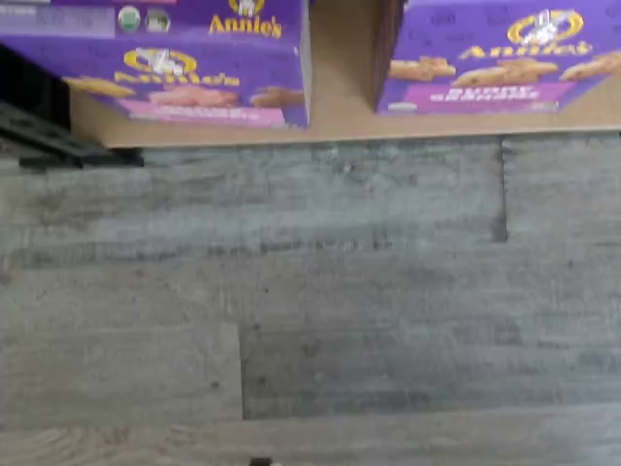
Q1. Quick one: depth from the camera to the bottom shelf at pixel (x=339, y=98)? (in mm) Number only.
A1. 453

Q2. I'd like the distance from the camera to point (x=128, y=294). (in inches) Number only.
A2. 20.6

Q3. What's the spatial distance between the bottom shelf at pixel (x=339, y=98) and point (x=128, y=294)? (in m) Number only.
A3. 0.254

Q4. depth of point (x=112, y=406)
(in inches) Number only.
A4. 20.5

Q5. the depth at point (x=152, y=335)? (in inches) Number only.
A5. 20.5

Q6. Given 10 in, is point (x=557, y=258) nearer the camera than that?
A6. nope

